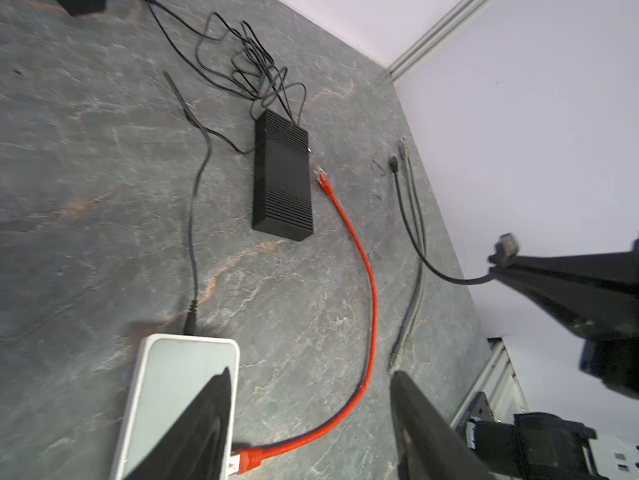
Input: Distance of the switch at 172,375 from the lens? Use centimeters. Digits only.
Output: 18.2
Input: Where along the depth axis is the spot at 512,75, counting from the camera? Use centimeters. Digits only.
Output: 62.6
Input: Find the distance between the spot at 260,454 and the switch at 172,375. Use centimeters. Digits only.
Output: 10.0
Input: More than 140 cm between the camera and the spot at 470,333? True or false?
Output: False
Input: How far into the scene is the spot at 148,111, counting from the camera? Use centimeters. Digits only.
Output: 24.6
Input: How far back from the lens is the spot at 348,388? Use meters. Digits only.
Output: 0.316
